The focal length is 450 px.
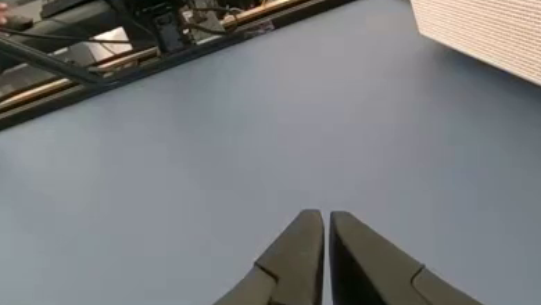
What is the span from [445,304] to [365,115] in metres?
0.369

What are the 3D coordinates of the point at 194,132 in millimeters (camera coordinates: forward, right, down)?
(487, -81, -22)

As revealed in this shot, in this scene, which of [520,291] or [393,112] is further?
[393,112]

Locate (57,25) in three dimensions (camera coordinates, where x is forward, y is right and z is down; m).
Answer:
(0.980, -0.463, -0.276)

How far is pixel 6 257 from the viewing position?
1.258ft

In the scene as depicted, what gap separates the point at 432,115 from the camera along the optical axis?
39.0cm

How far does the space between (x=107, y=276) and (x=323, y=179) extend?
0.177m

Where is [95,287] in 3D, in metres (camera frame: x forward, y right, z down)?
(0.321, -0.125, 0.096)

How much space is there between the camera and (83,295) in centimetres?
31.7

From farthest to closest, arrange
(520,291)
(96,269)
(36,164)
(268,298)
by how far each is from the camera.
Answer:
(36,164)
(96,269)
(520,291)
(268,298)

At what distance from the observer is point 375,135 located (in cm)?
38.9

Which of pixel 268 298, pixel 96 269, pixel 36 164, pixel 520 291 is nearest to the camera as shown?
pixel 268 298

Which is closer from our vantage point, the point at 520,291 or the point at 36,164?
the point at 520,291

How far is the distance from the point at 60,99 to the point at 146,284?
46.7cm

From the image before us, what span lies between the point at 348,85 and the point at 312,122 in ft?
0.256

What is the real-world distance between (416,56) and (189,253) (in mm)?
337

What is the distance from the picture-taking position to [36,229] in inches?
16.01

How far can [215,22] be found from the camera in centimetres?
74.0

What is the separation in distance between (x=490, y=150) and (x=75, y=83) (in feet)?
1.990

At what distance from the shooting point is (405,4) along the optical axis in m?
0.670

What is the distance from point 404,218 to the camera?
296mm

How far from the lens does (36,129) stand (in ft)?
2.069

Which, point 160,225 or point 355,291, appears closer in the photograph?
point 355,291
